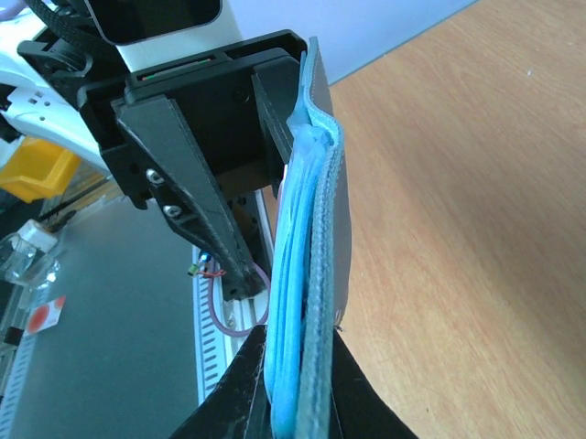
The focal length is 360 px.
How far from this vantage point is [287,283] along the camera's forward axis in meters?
0.074

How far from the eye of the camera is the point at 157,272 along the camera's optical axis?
0.571 metres

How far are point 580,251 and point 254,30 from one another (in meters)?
0.567

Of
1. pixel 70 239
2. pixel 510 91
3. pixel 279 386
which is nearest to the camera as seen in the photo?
pixel 279 386

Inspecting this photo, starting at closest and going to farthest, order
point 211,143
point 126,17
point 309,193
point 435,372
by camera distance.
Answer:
point 309,193 → point 126,17 → point 211,143 → point 435,372

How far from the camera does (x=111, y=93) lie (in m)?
0.146

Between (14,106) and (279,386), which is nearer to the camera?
(279,386)

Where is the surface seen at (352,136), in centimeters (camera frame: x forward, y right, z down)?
(54.0, 9.4, -12.0)

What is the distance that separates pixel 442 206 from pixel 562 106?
179 mm

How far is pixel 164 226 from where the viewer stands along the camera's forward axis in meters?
0.628

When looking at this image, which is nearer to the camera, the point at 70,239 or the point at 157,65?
the point at 157,65

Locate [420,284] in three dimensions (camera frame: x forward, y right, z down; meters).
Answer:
(0.372, 0.135, 0.071)

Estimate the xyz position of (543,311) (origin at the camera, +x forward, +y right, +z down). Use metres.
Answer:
(0.311, 0.221, 0.083)

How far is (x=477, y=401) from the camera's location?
29.8cm

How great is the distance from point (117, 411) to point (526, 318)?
1.576 feet

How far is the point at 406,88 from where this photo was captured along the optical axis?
1.789 ft

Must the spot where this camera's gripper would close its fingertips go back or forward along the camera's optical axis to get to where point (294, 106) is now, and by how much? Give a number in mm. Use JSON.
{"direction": "forward", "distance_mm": 38}

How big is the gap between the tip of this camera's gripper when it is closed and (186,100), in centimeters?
10.2

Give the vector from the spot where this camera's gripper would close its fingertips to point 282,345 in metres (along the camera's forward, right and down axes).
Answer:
(-0.028, -0.002, -0.010)

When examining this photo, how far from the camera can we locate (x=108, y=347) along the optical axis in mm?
527

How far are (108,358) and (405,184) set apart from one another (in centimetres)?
48.0

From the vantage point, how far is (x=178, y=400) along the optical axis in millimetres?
427

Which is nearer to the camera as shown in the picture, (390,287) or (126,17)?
(126,17)

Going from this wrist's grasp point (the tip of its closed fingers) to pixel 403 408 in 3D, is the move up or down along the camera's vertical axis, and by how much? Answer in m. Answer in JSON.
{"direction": "down", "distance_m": 0.137}

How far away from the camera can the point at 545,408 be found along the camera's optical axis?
276mm

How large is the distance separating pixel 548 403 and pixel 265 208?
385mm

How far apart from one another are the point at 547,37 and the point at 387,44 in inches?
10.86
